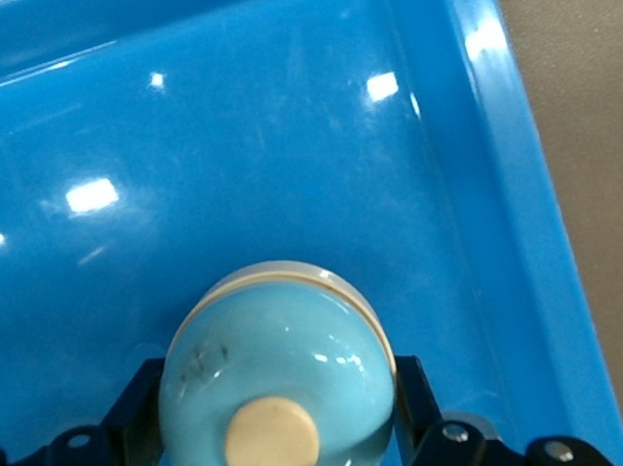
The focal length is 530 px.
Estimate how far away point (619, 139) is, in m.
0.179
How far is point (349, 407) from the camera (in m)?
0.117
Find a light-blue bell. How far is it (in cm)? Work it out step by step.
Location: (284, 340)
Opposite edges: (161, 386), (395, 386)
Apparent size = 395 - 161 = 234 px
Real size: about 5.6 cm
Distance = focal length * real size / apparent size = 530 * 5.6 / 234 = 12.7 cm
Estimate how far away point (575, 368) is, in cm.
14.8
